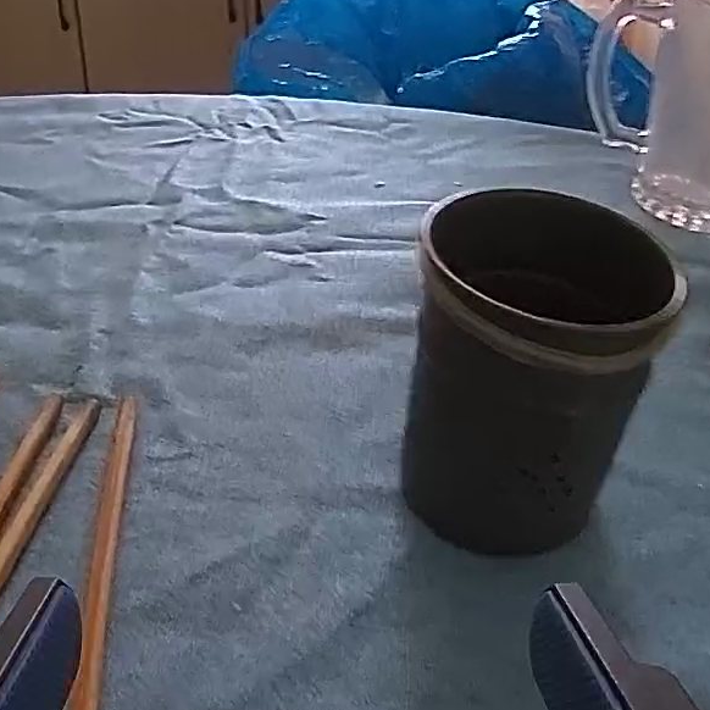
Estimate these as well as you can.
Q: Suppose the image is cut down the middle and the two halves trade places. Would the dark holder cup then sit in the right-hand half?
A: No
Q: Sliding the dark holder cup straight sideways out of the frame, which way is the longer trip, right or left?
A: Left
